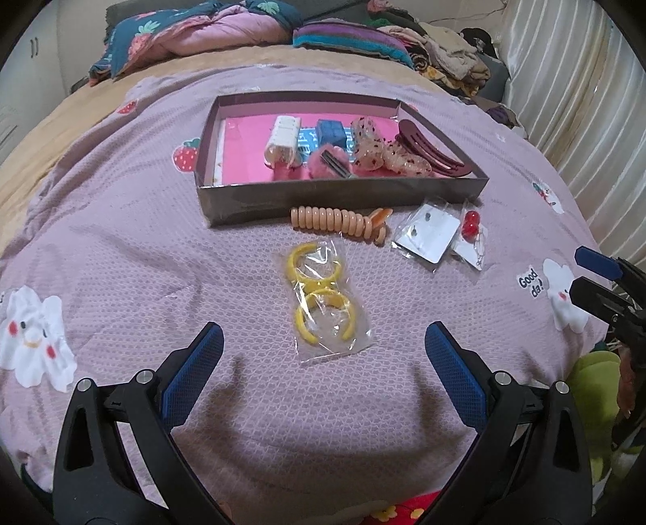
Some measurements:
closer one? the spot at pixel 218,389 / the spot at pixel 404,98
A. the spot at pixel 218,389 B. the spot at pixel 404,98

A.

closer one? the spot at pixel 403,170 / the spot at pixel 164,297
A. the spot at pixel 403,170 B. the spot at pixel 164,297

B.

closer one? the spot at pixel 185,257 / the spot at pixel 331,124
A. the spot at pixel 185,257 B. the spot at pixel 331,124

A.

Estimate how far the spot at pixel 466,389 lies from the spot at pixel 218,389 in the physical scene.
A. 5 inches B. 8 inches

A.

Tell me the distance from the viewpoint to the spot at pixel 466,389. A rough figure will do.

3 inches.

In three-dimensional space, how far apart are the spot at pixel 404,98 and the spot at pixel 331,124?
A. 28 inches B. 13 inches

B.

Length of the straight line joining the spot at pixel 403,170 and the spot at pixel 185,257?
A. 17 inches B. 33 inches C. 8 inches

C.

